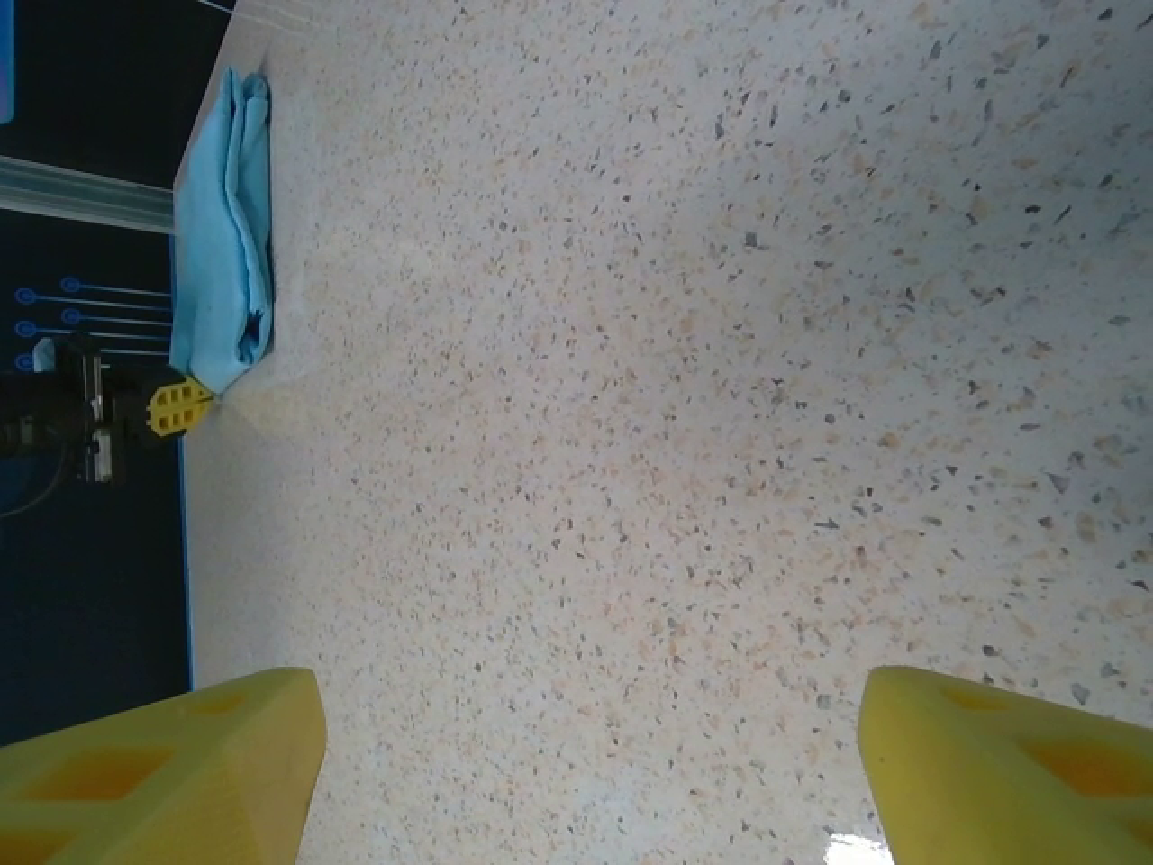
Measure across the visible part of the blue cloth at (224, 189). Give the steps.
True size ≈ 23.1 cm
Edges: (218, 392), (229, 69)
Size in the image = √((229 − 218)² + (392 − 69)²) = 323 px
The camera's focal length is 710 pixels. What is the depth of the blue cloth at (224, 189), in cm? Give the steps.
Distance = focal length × true size / size in the image = 710 × 23.1 / 323 = 50.8 cm
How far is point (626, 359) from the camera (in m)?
0.200
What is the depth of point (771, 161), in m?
0.162
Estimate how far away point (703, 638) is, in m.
0.177
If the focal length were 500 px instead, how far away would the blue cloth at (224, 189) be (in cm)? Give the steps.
Distance = focal length × true size / size in the image = 500 × 23.1 / 323 = 35.8 cm
